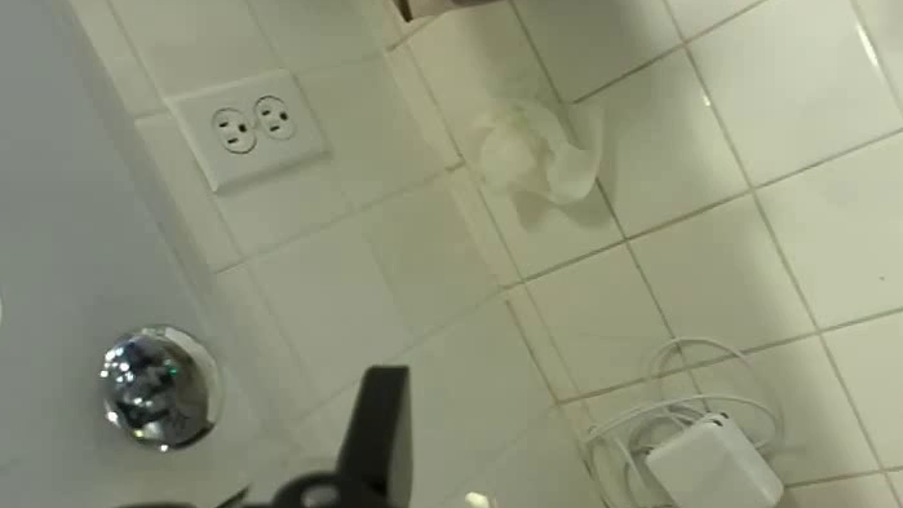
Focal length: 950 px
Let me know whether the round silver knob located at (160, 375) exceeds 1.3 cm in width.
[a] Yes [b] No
a
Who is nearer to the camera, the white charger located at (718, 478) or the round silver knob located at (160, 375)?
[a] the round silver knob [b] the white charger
a
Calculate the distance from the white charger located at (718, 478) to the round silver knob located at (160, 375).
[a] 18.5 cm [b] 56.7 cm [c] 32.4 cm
b
